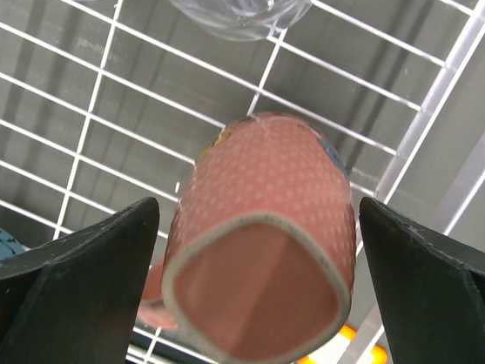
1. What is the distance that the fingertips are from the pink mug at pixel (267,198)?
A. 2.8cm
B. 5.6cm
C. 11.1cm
A
